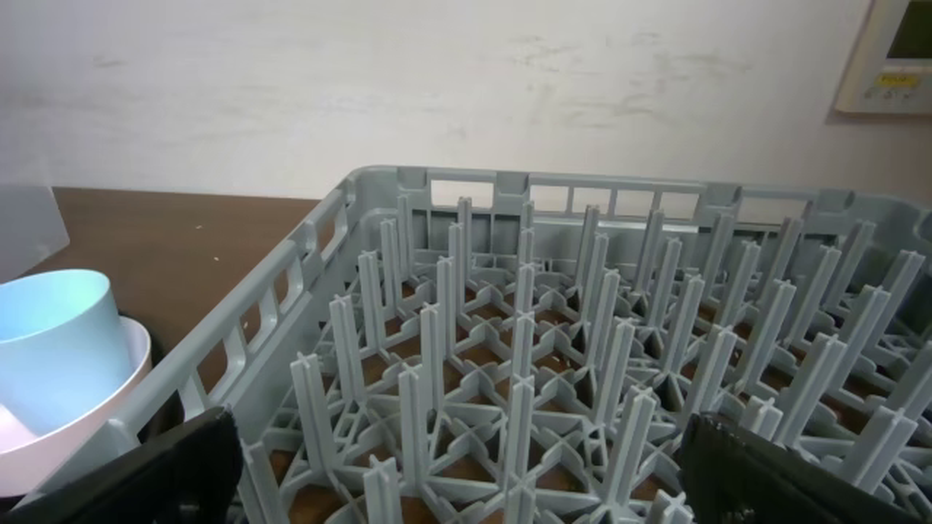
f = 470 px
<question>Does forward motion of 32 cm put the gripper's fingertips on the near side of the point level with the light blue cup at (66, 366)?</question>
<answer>No</answer>
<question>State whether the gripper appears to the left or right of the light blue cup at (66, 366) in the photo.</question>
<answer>Right</answer>
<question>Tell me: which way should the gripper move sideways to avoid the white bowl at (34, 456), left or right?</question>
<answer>Right</answer>
